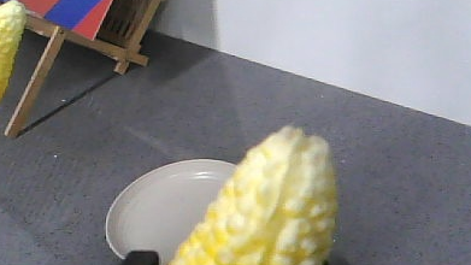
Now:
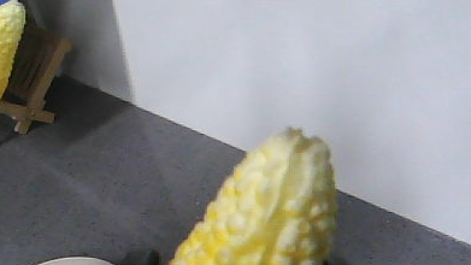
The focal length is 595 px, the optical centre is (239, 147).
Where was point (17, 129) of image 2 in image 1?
[117, 69]
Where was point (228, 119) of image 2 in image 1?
[314, 55]
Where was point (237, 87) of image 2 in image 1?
[327, 23]
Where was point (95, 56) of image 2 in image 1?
[186, 5]
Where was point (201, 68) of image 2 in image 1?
[293, 8]
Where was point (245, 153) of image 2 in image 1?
[329, 85]
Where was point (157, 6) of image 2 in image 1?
out of view
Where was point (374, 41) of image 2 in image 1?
out of view
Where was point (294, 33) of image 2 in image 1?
out of view
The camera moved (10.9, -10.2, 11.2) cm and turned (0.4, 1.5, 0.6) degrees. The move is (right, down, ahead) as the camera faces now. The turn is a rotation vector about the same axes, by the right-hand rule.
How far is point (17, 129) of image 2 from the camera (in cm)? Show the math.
In image 1: (117, 69)
Lens distortion: small
With the camera's turn undone = (117, 69) rotated by (-0.4, -1.5, -0.6) degrees = (100, 74)
Parallax in x = 100 - 17 = 83 px
Pixels from centre = 100 - 239 = -139 px
Depth = (focal length · move right - pixels from centre · move ahead) / parallax = (595 · 10.9 - (-139) · 11.2) / 83 = (6485.5 - (-1556.8)) / 83 = 8042.3 / 83 = 96.9 cm
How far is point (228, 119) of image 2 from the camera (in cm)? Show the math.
In image 1: (314, 55)
Lens distortion: small
With the camera's turn undone = (314, 55) rotated by (-0.4, -1.5, -0.6) degrees = (297, 59)
Parallax in x = 297 - 228 = 69 px
Pixels from centre = 297 - 239 = 58 px
Depth = (focal length · move right - pixels from centre · move ahead) / parallax = (595 · 10.9 - 58 · 11.2) / 69 = (6485.5 - 649.6) / 69 = 5835.9 / 69 = 84.6 cm
